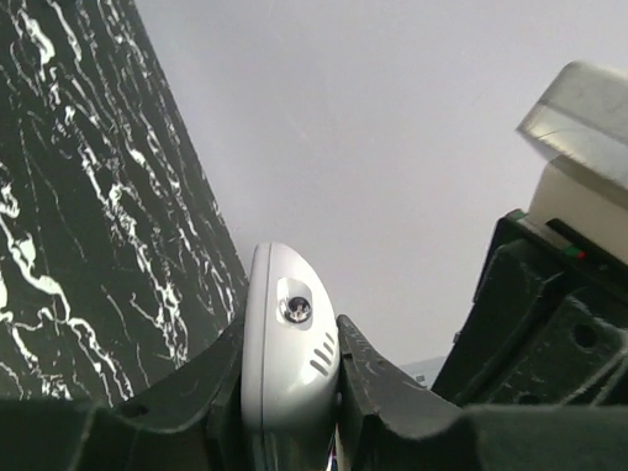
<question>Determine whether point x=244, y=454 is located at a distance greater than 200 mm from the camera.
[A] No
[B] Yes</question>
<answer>[A]</answer>
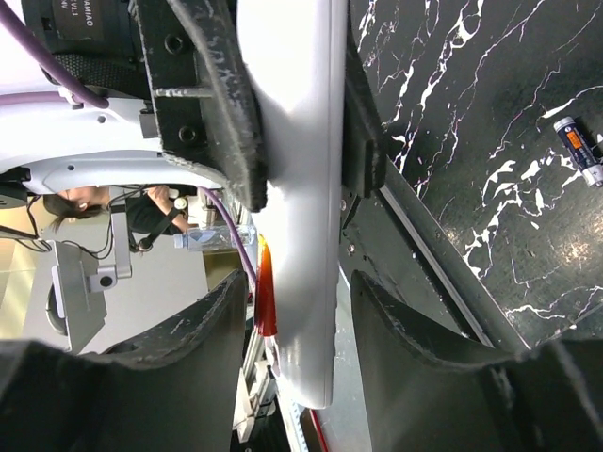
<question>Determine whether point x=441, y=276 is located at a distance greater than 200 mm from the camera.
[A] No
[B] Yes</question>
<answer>[B]</answer>
